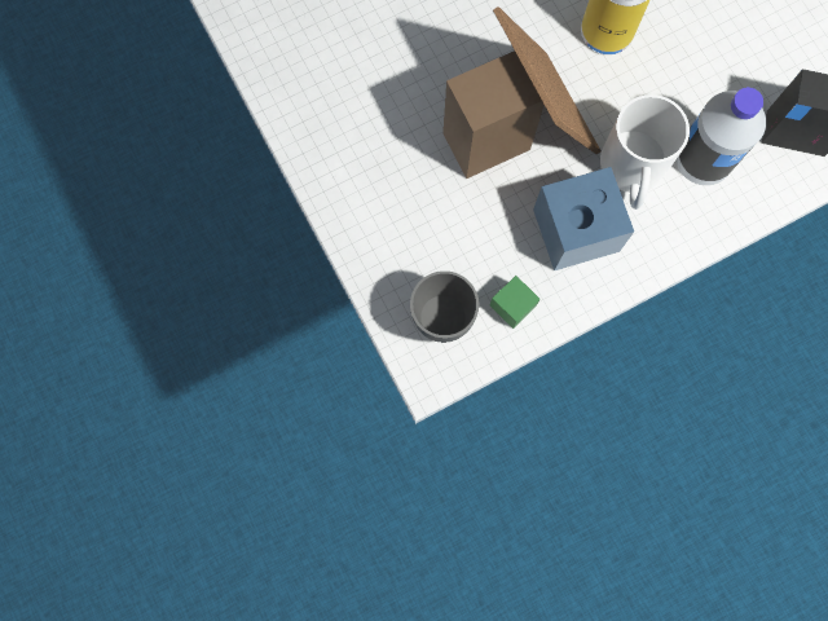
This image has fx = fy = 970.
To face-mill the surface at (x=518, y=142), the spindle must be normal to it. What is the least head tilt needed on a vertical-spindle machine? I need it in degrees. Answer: 90°
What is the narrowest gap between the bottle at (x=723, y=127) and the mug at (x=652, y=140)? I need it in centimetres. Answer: 1 cm
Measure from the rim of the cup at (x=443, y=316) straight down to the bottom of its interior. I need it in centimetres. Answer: 7 cm
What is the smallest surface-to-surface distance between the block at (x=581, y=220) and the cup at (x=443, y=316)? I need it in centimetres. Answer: 11 cm
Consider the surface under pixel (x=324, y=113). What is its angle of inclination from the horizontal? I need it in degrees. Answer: 0°
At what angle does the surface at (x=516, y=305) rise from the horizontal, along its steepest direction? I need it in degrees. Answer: 0°
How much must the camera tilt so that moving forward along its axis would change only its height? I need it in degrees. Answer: 13°
